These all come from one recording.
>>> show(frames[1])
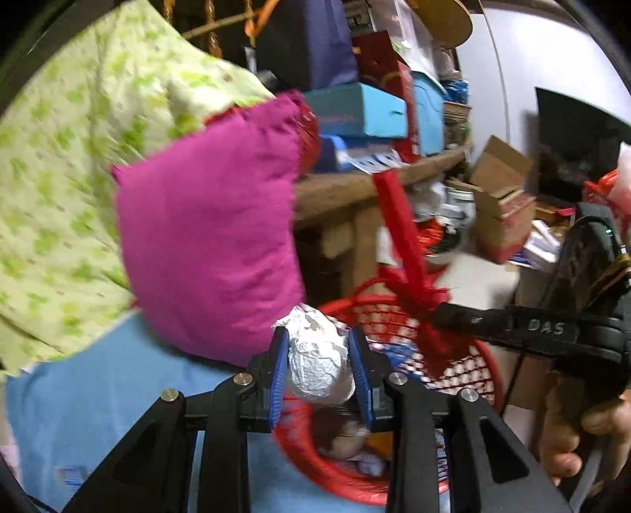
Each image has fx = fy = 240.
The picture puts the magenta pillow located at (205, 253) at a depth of 24.7 centimetres.
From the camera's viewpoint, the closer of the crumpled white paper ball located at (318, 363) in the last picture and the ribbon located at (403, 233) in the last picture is the crumpled white paper ball.
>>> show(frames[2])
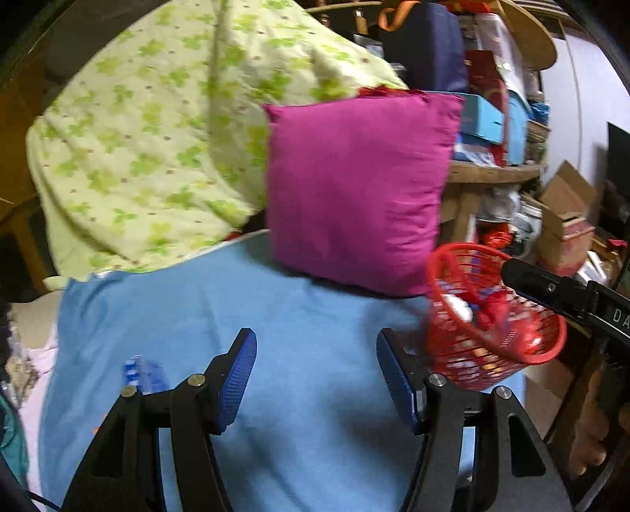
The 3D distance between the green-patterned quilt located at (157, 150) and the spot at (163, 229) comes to 32.8 centimetres.
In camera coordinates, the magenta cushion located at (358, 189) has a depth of 35.2 centimetres.
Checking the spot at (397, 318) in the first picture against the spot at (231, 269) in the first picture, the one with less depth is the spot at (231, 269) in the first picture.
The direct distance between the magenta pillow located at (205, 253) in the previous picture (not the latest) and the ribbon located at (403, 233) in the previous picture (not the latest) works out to 20.2 centimetres.
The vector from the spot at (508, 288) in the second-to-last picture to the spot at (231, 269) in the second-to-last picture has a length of 135.8 centimetres.
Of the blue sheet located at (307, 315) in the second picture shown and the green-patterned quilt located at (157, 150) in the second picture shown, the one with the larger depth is the green-patterned quilt.
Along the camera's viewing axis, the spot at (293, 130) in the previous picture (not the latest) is 21.0 centimetres out.
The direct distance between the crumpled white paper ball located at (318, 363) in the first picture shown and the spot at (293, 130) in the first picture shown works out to 21.0 centimetres.
